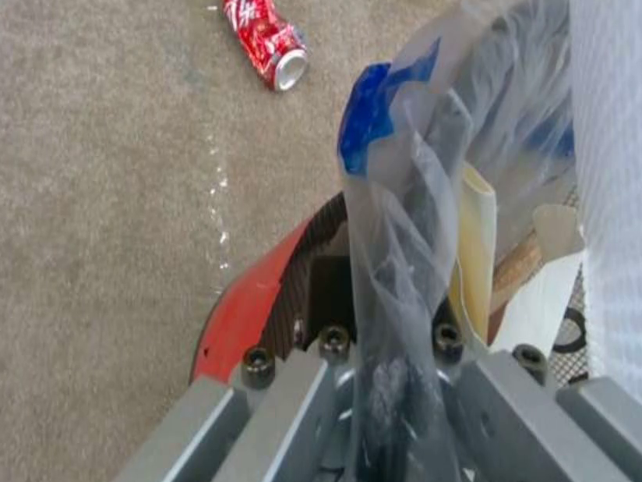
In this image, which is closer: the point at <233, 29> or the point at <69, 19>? the point at <69, 19>
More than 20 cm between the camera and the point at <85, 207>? yes
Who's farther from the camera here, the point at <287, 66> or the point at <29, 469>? the point at <287, 66>
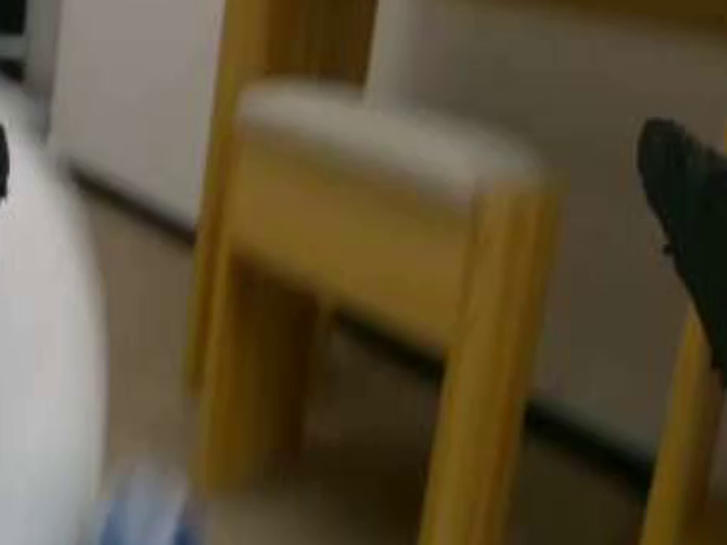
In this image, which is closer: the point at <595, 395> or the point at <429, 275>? the point at <429, 275>
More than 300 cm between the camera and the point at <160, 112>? no
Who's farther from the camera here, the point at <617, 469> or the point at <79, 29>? the point at <79, 29>
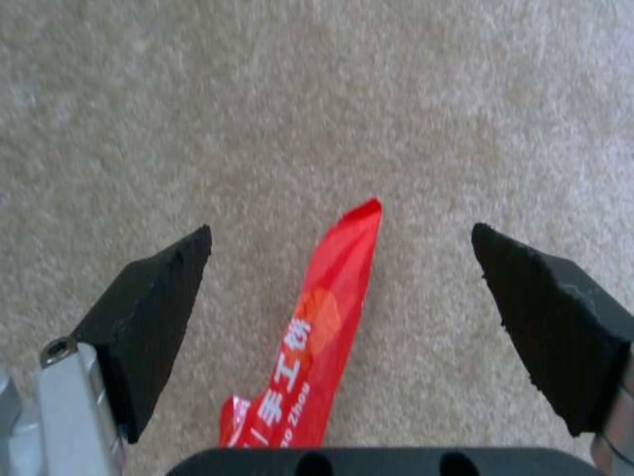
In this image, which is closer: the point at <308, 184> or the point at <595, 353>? the point at <595, 353>
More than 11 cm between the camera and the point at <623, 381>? no
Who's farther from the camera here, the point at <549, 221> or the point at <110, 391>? the point at <549, 221>
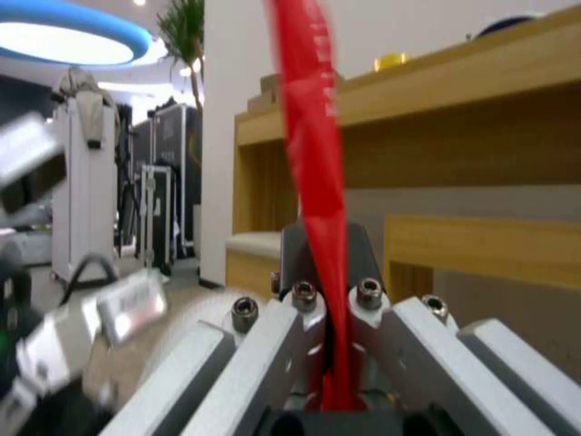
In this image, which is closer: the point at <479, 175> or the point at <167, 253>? the point at <479, 175>
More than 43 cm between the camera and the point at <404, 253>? yes
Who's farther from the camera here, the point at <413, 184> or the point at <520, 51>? the point at <413, 184>
